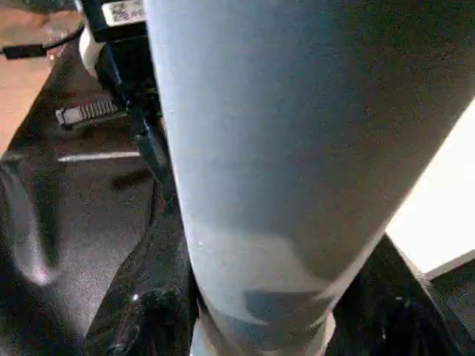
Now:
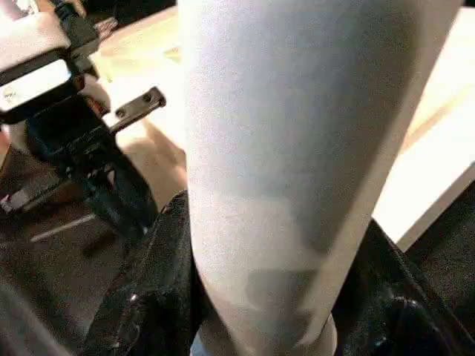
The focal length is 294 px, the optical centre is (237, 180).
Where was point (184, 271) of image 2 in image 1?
on the gripper
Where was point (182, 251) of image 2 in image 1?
on the gripper
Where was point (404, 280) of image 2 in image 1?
on the gripper
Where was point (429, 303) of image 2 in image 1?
on the gripper
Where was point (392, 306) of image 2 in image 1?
on the gripper
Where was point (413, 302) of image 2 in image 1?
on the gripper
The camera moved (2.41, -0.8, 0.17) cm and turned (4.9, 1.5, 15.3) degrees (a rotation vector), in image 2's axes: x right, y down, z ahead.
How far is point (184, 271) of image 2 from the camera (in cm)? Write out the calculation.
In image 1: it moves with the camera, so can't triangulate
Depth: about 6.5 cm
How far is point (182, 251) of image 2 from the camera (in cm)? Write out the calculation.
In image 1: it moves with the camera, so can't triangulate
Depth: about 6.8 cm
